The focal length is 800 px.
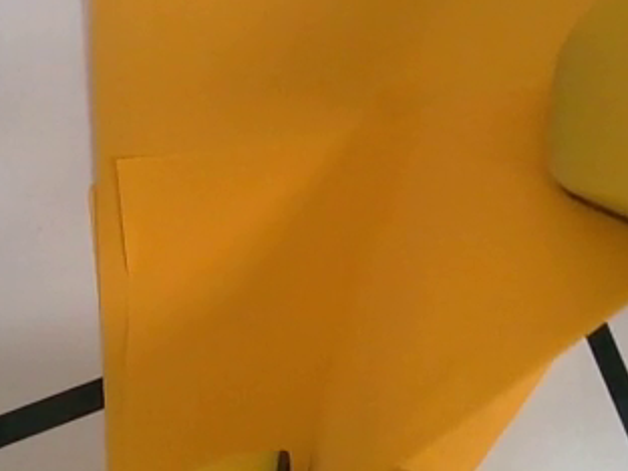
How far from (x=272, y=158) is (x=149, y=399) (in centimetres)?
3.7

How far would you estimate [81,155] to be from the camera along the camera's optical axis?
11.0cm

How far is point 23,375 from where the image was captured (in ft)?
0.34

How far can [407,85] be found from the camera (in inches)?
4.58

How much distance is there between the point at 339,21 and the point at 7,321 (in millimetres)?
63

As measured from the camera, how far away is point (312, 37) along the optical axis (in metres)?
0.12

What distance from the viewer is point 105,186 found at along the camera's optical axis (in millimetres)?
110

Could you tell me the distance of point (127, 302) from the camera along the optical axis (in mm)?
107

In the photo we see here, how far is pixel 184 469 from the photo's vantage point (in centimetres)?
10.3

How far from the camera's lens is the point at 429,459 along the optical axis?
0.11 metres

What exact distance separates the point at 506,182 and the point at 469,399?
0.03m

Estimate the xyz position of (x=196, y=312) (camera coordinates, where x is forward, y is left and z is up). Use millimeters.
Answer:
(106, 16, -10)

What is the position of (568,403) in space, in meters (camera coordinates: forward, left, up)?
(0.115, -0.036, -0.024)

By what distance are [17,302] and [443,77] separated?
6.8cm

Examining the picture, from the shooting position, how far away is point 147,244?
0.11 m

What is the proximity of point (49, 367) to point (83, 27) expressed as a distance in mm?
48

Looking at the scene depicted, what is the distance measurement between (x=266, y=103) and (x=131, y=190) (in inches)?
0.89

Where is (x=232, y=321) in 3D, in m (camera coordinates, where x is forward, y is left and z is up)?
(0.106, 0.011, -0.011)
